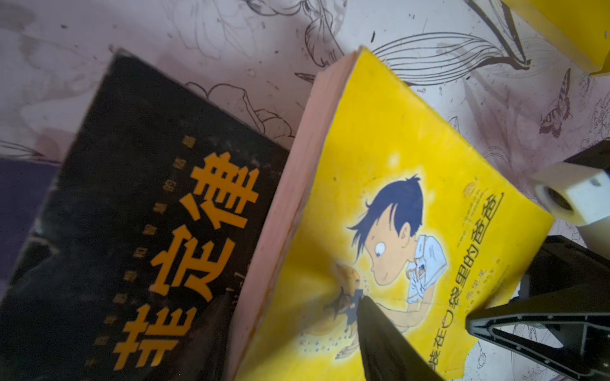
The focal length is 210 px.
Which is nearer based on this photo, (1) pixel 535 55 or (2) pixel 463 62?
(2) pixel 463 62

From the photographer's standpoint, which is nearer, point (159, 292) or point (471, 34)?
point (159, 292)

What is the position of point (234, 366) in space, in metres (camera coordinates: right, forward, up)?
(-0.022, 0.081, -0.064)

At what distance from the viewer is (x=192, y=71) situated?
10.3 cm

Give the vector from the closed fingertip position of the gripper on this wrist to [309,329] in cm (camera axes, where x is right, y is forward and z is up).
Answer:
(0.8, 0.1, -0.9)

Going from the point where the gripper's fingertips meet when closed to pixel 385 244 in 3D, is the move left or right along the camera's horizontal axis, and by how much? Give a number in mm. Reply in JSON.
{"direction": "right", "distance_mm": 47}

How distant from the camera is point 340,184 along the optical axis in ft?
0.292

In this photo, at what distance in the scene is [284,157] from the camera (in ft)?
0.292

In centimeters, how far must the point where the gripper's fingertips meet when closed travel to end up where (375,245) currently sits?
4.9

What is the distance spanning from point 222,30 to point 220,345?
0.429ft

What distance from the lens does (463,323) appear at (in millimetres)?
170

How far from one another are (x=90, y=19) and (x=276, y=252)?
11.6cm

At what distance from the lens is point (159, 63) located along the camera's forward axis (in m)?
0.098

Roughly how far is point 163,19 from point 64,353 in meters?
0.126

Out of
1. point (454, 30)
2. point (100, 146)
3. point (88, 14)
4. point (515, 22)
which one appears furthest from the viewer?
point (515, 22)

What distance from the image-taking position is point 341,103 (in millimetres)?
82

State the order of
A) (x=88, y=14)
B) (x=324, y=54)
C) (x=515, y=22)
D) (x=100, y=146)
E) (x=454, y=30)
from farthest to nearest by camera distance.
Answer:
(x=515, y=22)
(x=454, y=30)
(x=324, y=54)
(x=88, y=14)
(x=100, y=146)

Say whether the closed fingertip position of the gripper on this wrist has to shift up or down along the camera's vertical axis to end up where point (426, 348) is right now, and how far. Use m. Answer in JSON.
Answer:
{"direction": "down", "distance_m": 0.056}

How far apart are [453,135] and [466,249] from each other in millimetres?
79

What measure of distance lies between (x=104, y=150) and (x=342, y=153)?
79mm

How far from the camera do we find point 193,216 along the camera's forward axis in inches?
3.09

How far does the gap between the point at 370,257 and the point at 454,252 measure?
0.076m

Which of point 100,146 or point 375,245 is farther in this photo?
point 375,245

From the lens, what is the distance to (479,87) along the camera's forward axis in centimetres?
19.7

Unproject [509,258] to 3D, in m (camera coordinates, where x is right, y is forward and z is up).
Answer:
(0.179, 0.177, -0.056)

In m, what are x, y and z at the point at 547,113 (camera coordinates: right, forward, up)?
(0.306, 0.257, 0.082)

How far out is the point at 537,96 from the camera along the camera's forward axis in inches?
9.52
